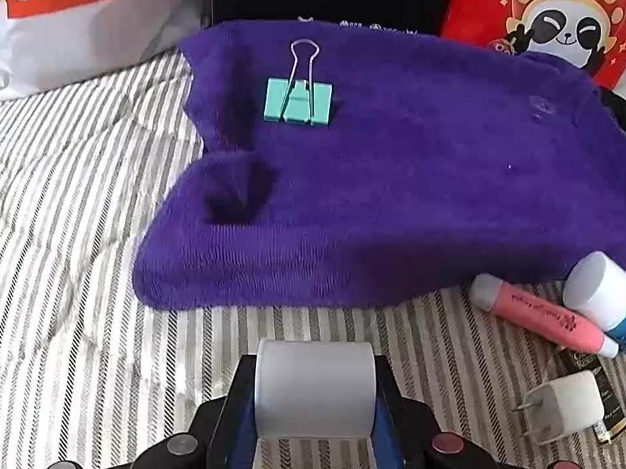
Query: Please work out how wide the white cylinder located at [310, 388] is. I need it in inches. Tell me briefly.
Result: Best guess: 1.2 in.
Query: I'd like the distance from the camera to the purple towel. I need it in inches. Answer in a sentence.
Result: I'd estimate 9.7 in.
